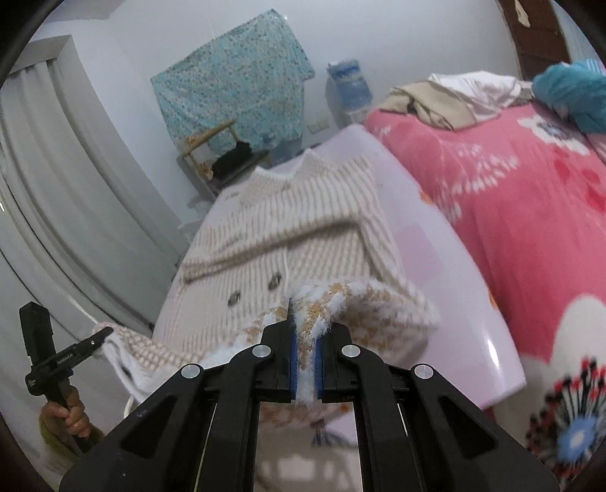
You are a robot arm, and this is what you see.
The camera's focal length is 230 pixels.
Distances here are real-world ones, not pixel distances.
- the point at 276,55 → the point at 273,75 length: 0.6 ft
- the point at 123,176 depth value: 4.2 ft
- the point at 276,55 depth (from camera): 4.4 ft
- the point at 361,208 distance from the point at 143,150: 6.0 ft
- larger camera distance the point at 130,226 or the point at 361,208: the point at 130,226
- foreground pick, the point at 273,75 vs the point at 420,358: the point at 420,358
